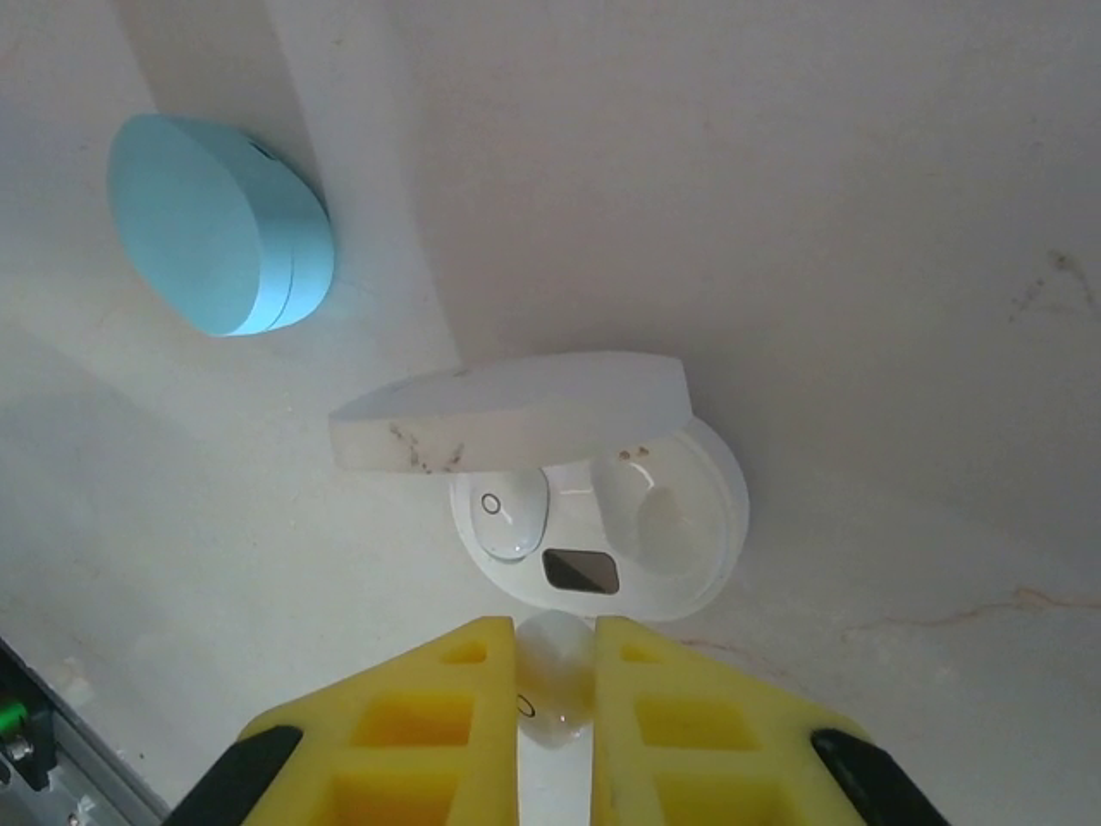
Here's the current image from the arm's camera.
**Question:** Can the hand, opened 0.1 meters, get around the light blue oval case near column 227, row 233?
**Answer:** yes

**Question:** Which one's nearer, the lid near column 541, row 412 or the white charging case near column 644, row 523?
**Answer:** It looks like the lid is nearer.

**Question:** Checking: how far is the lid near column 541, row 412 from the white charging case near column 644, row 523?
**Answer:** approx 0.04 meters

